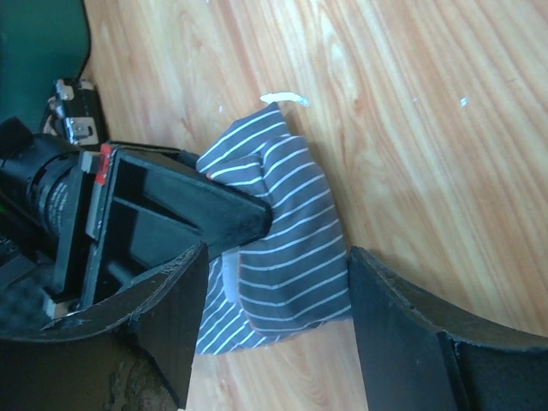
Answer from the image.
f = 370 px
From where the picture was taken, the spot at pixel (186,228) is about 17.0 centimetres away.
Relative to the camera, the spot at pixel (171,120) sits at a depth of 27.4 centimetres.
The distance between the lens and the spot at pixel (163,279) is 10.3 centimetres.
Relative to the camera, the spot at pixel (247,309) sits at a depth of 16.2 centimetres.
